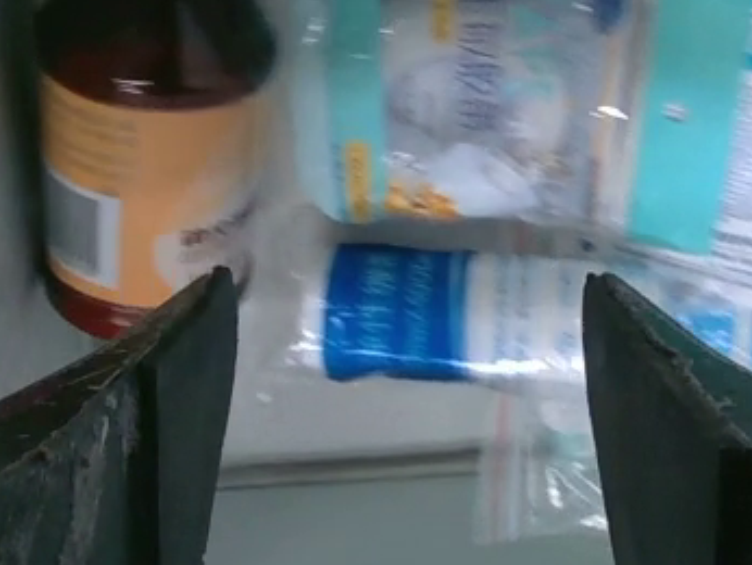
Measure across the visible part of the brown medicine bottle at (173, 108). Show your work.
Real size ~ 3.8 cm
Edge pixels: (44, 108), (261, 108)
Apparent size = 261 - 44 = 217 px
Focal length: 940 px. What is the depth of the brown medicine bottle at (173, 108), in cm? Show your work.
Depth = focal length * real size / apparent size = 940 * 3.8 / 217 = 16.5 cm
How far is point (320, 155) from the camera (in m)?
0.209
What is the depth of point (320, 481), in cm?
29.3
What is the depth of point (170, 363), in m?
0.108
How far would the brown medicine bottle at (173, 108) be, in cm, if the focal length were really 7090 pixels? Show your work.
Depth = focal length * real size / apparent size = 7090 * 3.8 / 217 = 124.2 cm
